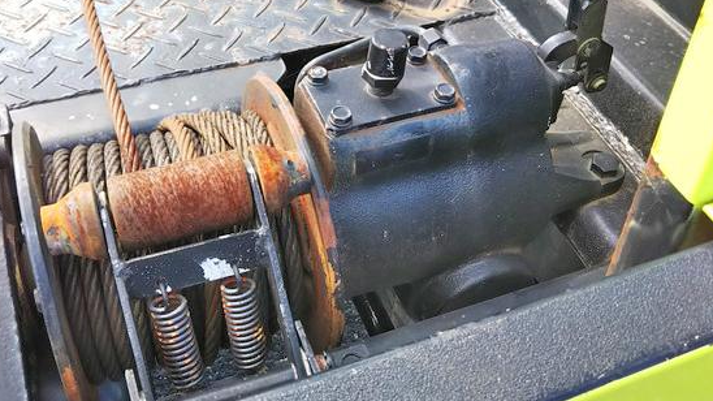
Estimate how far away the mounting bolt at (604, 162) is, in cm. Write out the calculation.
Edges: (589, 164), (619, 164)
Real span ~ 2.9 cm
Apparent span = 619 - 589 = 30 px
Focal length ~ 720 px
Depth = focal length * real span / apparent span = 720 * 2.9 / 30 = 69.6 cm
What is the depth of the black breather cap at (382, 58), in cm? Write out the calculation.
Edges: (395, 28), (378, 96)
Real span ~ 5.4 cm
Apparent span = sqrt((395 - 378)**2 + (96 - 28)**2) = 70 px
Depth = focal length * real span / apparent span = 720 * 5.4 / 70 = 55.5 cm
